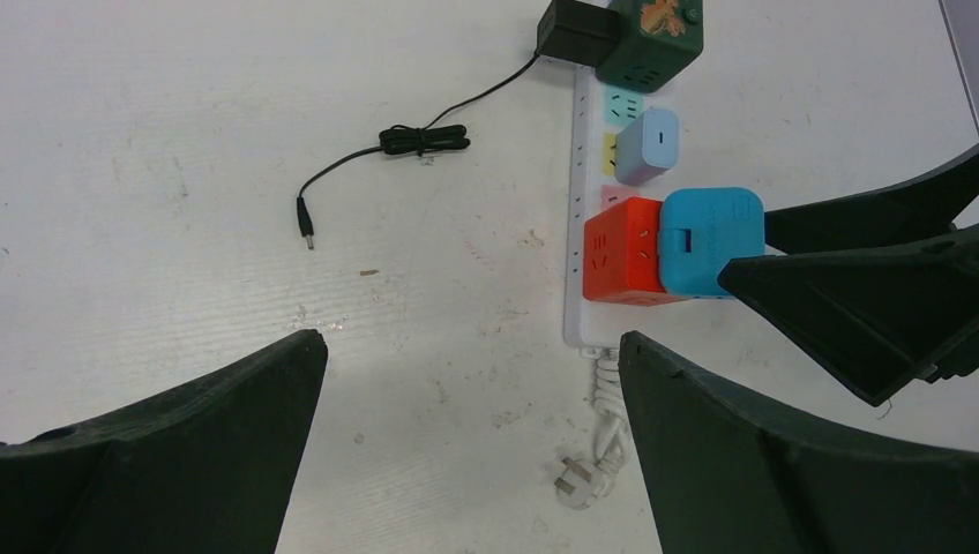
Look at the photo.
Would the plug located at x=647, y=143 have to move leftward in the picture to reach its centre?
Yes.
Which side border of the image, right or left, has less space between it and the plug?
Right.
